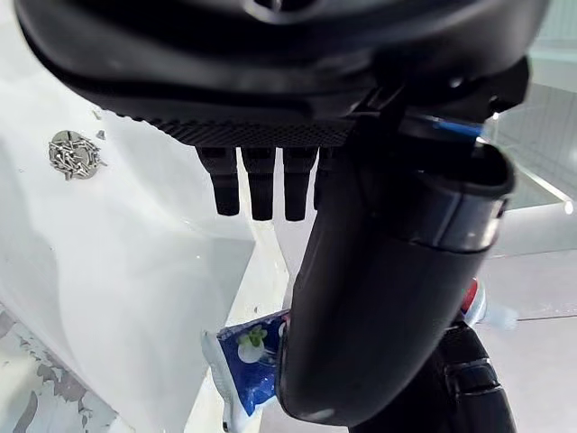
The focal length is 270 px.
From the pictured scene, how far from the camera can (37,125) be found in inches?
11.91

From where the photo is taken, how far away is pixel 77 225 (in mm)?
334

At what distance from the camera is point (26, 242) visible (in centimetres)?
27.6

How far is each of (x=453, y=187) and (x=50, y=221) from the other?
1.314 feet

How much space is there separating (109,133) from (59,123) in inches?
2.14

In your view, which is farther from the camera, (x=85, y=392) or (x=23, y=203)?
(x=23, y=203)

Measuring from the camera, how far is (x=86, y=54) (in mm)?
44

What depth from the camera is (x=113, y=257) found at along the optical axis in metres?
0.363

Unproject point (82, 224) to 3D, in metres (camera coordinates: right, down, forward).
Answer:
(-0.272, -0.003, 0.339)

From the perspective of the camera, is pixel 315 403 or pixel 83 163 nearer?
pixel 315 403

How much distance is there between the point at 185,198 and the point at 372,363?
1.377 feet

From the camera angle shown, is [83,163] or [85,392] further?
[83,163]

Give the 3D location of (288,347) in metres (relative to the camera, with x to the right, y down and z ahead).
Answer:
(-0.004, 0.040, 0.090)

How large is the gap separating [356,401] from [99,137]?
44.5cm

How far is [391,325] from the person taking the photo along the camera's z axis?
6.3 centimetres

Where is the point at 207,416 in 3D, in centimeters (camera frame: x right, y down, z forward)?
(-10.2, 20.6, 29.7)

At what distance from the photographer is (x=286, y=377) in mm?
90

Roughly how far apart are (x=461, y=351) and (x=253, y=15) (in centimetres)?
16.7

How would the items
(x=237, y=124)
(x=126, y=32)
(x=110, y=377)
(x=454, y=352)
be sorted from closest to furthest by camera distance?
(x=126, y=32)
(x=237, y=124)
(x=454, y=352)
(x=110, y=377)

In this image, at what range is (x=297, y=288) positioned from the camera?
8.2 centimetres

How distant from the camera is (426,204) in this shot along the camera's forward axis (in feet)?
0.163

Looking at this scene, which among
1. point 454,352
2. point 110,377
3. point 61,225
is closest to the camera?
point 454,352

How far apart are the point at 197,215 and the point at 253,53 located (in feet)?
1.417
